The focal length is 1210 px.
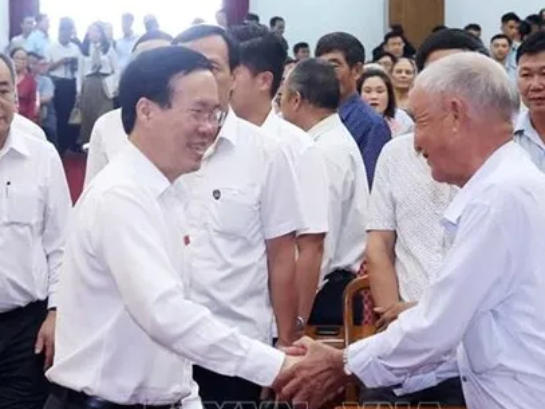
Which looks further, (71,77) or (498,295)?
(71,77)

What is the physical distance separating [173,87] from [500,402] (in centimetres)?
95

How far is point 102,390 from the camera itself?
2443mm

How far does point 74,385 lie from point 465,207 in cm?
87

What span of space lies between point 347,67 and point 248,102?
233 centimetres

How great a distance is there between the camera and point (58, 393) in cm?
253

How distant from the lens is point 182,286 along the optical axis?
253 cm

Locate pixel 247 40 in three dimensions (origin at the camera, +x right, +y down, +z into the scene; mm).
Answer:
(-87, -560, 4142)

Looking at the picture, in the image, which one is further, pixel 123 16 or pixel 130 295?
pixel 123 16

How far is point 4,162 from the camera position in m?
3.78

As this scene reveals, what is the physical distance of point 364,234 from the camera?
4.92 metres

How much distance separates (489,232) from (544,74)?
70.1 inches

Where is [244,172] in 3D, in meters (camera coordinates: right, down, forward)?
(-0.08, -0.09, 3.46)

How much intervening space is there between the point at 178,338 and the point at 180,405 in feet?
0.96

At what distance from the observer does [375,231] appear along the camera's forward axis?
3.81 metres

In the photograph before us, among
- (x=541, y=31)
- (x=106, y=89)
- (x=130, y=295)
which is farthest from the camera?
(x=106, y=89)

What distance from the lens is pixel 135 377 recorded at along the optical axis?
246 centimetres

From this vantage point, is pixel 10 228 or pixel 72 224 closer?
pixel 72 224

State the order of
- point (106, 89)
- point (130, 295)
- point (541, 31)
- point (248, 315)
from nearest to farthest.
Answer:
1. point (130, 295)
2. point (248, 315)
3. point (541, 31)
4. point (106, 89)

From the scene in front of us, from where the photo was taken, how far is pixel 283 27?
46.5ft

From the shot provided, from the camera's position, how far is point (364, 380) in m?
2.71

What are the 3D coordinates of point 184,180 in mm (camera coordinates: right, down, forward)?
(-249, -68, 3416)

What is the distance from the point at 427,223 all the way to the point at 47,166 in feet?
3.97
